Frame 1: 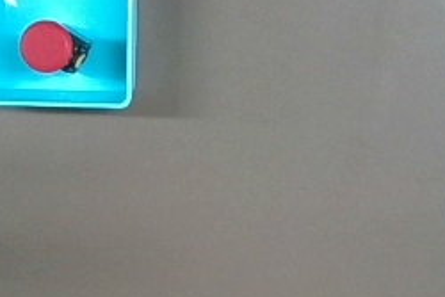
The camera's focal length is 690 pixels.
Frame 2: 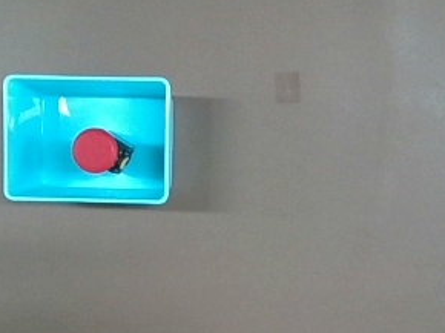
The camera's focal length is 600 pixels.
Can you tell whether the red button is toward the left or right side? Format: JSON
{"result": "left"}
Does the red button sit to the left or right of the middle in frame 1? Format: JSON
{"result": "left"}
